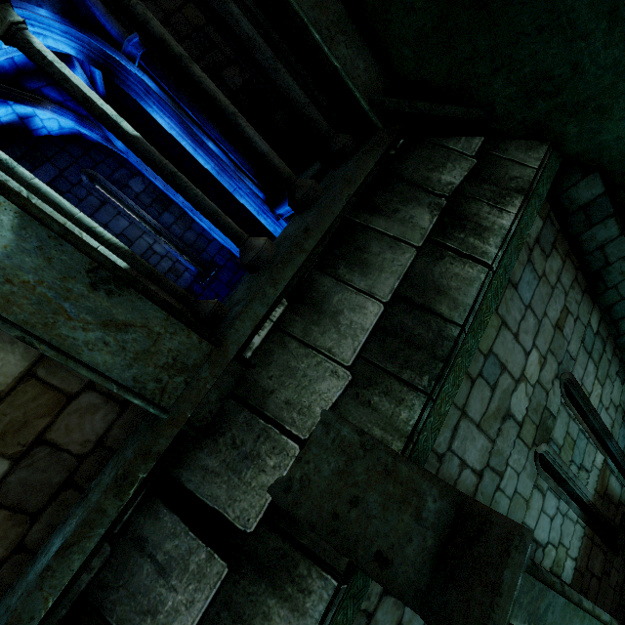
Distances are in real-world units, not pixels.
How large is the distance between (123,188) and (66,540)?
25.6 feet

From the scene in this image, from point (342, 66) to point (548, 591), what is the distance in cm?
480

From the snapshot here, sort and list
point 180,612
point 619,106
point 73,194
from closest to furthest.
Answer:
1. point 180,612
2. point 619,106
3. point 73,194

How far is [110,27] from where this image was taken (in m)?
4.37

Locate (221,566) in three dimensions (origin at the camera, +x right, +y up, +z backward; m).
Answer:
(-0.56, -1.56, -1.92)

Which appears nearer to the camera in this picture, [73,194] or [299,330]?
[299,330]

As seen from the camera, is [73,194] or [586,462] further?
[73,194]

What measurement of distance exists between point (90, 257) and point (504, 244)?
3.16 m

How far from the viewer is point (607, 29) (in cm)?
241

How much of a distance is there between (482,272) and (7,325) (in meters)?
3.27

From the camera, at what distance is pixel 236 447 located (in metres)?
2.19

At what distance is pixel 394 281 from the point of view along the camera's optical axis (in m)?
2.63

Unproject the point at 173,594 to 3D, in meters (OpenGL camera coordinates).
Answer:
(-0.84, -1.70, -1.88)

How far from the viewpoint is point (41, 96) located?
6.14m

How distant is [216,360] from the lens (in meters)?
2.28

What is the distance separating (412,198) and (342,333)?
59.7 inches

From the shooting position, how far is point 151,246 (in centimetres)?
789

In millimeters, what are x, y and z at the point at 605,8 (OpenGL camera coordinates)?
(2210, 2291, -2354)

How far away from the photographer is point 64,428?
2188 mm

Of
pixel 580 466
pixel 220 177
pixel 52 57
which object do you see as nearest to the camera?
pixel 52 57

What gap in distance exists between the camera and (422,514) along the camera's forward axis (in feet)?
6.45

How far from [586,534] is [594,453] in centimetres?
106
